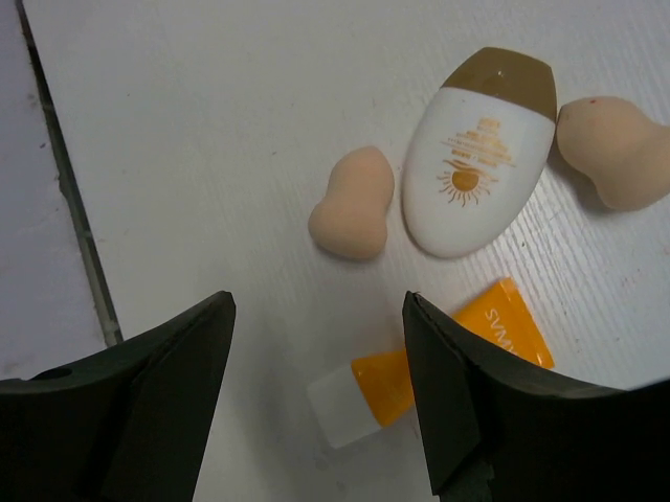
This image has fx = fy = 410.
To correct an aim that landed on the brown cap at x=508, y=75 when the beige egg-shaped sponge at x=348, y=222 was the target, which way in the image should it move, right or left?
left
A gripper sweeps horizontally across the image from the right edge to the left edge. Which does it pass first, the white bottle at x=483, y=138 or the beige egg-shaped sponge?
the white bottle
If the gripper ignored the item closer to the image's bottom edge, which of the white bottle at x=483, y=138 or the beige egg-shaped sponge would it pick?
the white bottle
